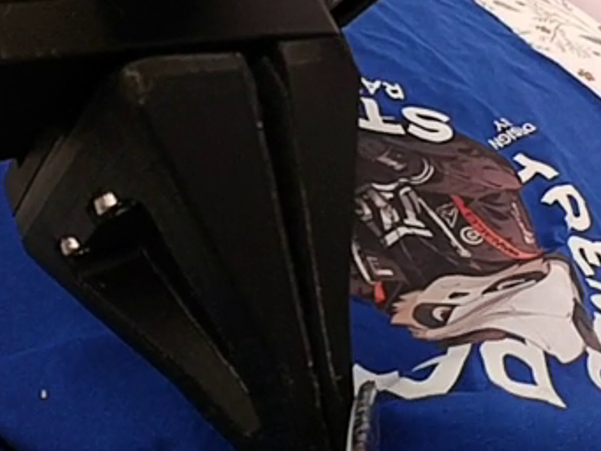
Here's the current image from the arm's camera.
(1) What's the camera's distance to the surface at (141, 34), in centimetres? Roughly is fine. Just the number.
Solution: 8
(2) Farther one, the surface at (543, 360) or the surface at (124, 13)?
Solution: surface at (543, 360)
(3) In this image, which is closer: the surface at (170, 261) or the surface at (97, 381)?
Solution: surface at (170, 261)
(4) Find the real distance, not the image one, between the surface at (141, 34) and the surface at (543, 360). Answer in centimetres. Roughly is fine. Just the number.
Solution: 20
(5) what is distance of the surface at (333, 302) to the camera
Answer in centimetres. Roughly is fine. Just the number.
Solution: 10
